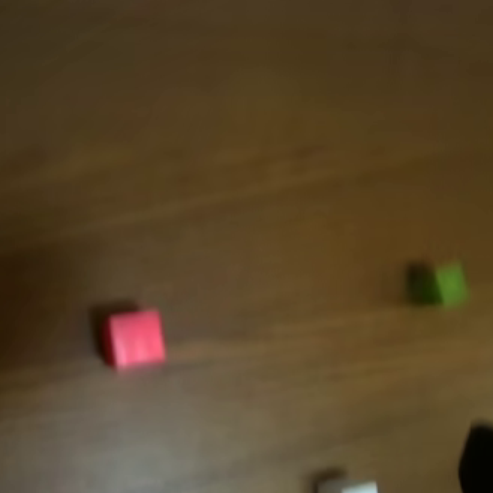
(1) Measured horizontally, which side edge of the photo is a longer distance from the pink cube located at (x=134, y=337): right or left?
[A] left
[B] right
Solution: B
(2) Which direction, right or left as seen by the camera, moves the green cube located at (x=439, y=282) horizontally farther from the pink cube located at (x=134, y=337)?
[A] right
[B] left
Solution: A
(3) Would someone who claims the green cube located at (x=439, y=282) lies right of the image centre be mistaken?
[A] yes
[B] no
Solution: B
